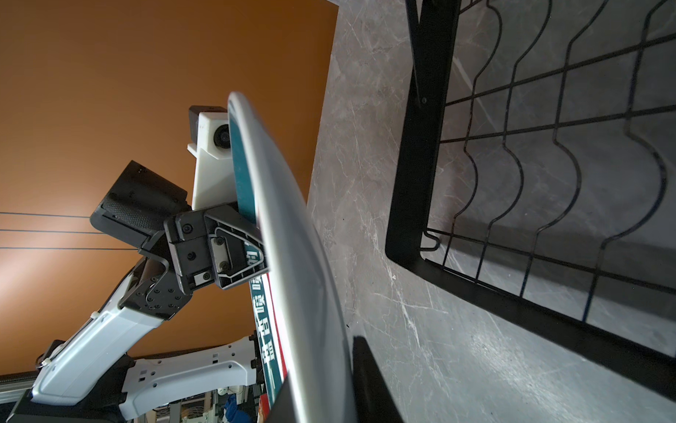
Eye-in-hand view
Euclidean distance pixel x=150, y=304 to pixel x=200, y=192 (m): 0.16
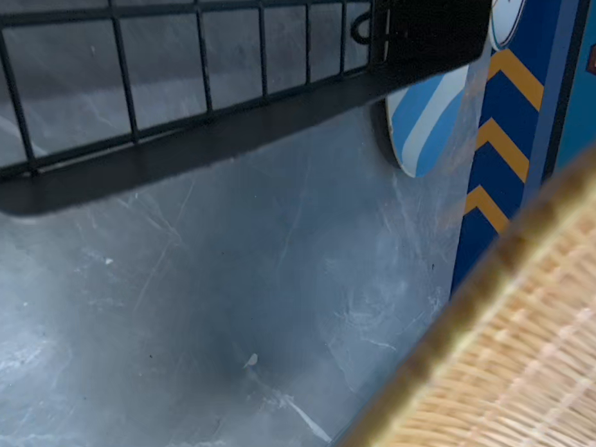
Euclidean distance pixel x=121, y=341 to pixel x=443, y=247 (m): 0.50
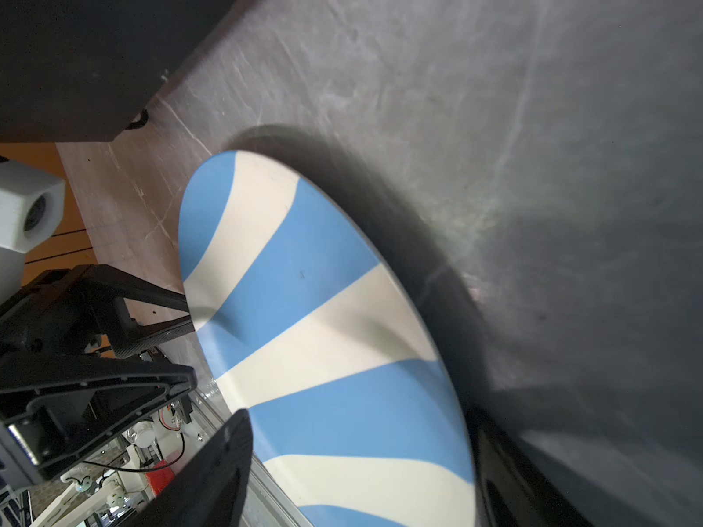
Euclidean distance pixel x=434, y=81 to pixel x=472, y=278 (m): 0.05
